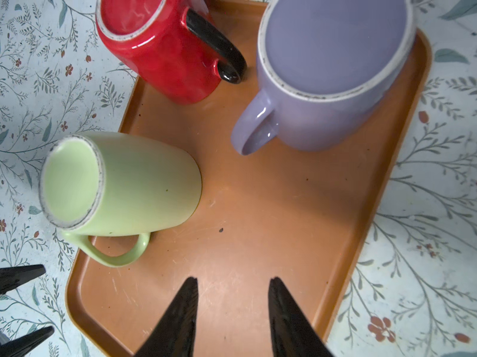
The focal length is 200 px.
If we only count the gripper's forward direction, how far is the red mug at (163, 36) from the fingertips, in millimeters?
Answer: 108
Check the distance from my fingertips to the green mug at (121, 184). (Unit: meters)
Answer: 0.089
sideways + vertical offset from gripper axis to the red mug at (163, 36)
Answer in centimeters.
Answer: 4.8 to the left; 10.6 up
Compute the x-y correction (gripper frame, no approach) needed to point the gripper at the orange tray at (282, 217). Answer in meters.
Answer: 0.046 to the right; 0.028 down
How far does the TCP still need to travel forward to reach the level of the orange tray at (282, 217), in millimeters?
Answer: 85
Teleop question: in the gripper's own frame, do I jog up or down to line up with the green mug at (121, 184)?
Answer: up
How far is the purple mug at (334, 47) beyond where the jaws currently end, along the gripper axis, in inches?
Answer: 2.2
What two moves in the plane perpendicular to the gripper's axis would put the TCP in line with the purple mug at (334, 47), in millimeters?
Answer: 53 to the right; 96 up
